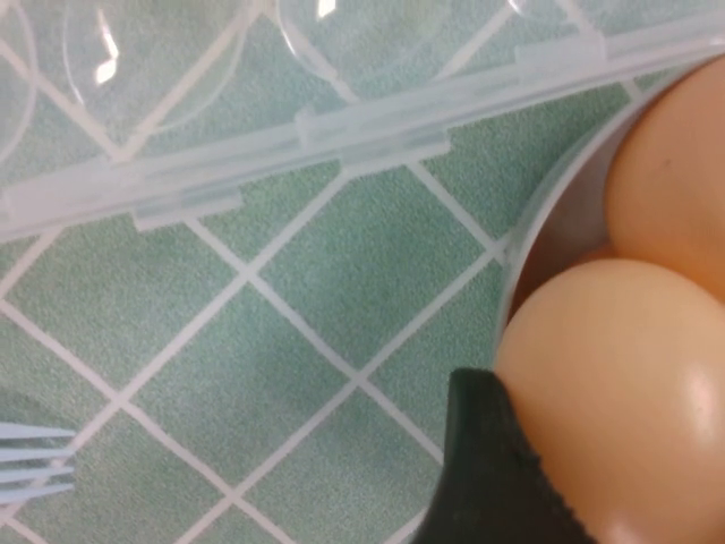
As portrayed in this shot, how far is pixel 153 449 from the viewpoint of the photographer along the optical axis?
183mm

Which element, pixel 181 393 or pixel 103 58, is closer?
pixel 103 58

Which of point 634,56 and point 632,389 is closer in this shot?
point 632,389

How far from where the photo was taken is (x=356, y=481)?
185 millimetres

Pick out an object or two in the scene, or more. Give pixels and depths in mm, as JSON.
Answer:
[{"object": "egg", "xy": [617, 391], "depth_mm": 101}]

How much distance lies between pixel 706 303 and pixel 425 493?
58 millimetres

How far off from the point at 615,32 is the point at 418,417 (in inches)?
4.10

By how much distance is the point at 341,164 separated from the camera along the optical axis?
0.164 metres

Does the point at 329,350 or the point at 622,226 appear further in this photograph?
the point at 329,350

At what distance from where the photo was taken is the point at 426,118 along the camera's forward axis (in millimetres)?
161

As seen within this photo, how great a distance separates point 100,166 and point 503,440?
0.391 ft

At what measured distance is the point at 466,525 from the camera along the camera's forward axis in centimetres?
6.9

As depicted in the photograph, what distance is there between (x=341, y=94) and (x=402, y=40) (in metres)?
0.018

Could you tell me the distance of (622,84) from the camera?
159 millimetres

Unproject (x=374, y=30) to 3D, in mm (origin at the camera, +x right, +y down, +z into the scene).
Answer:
(2, -56, 156)

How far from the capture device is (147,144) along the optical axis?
0.163 m

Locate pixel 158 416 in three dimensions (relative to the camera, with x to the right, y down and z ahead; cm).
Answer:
(-5.4, 3.6, 18.1)

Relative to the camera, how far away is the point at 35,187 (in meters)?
0.165
